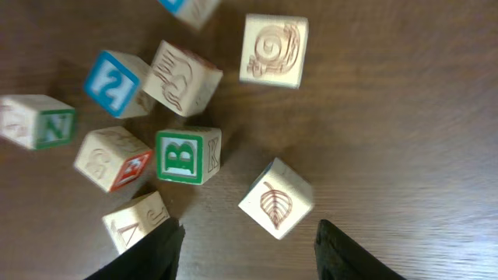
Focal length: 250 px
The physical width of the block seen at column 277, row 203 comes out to 3.2cm.
